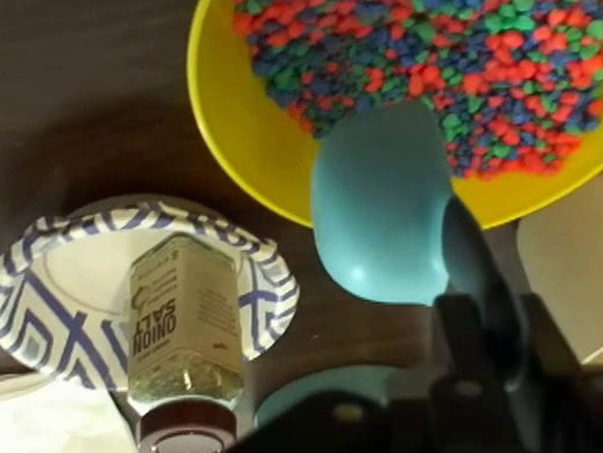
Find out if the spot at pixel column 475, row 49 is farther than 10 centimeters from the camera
yep

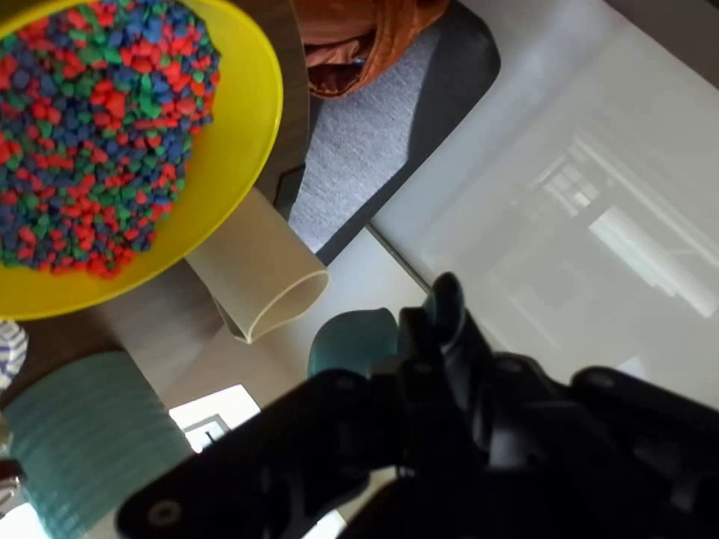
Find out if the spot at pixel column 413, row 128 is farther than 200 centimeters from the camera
nope

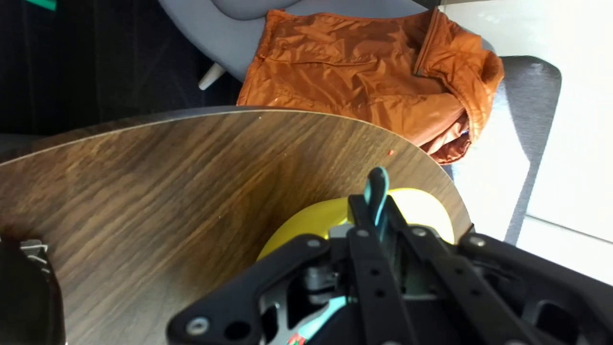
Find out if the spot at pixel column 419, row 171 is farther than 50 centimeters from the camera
nope

